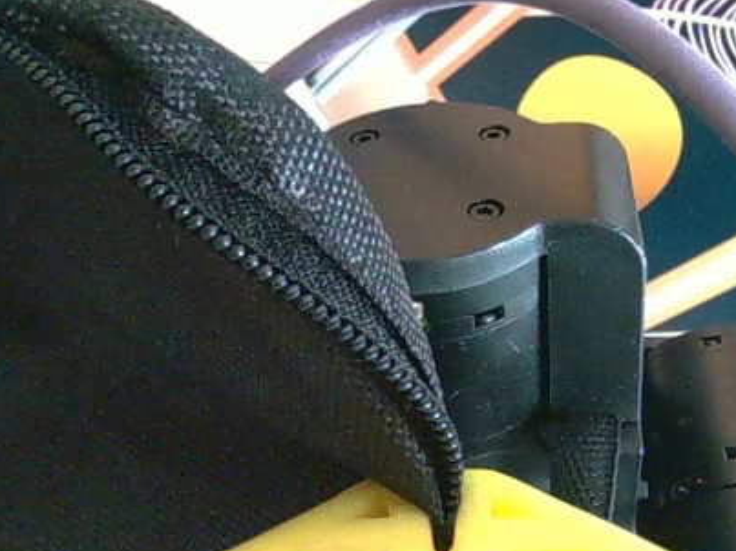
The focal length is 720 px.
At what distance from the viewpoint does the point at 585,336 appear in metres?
0.13

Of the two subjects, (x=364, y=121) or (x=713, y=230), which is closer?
(x=364, y=121)

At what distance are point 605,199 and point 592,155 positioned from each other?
15 mm

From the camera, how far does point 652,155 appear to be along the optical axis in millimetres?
697

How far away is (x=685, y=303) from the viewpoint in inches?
27.85

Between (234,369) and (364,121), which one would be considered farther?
(364,121)

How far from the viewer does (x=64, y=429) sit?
136mm

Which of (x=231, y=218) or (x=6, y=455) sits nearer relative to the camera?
(x=231, y=218)

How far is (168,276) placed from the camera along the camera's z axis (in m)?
0.10

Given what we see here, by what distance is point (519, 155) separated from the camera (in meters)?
0.14

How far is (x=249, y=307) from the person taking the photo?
3.45 inches

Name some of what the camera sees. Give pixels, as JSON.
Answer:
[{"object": "bag", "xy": [64, 353]}]

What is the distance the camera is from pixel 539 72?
747 mm

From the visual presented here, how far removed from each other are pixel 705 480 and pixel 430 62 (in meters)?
0.72

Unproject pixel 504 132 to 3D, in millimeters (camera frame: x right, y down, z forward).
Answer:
(28, -29, 145)

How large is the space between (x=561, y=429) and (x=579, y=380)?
0.01 m

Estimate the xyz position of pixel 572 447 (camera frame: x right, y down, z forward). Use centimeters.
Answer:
(4.1, 3.5, 14.3)
